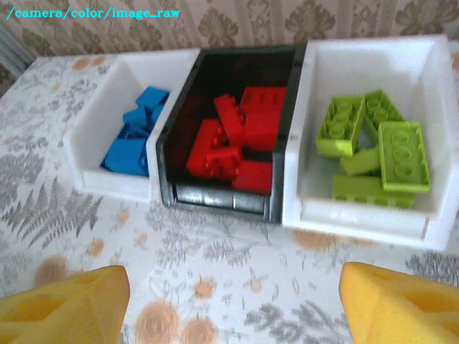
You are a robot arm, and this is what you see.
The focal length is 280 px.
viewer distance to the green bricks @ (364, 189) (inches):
9.2
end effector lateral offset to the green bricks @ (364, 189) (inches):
right 4.4
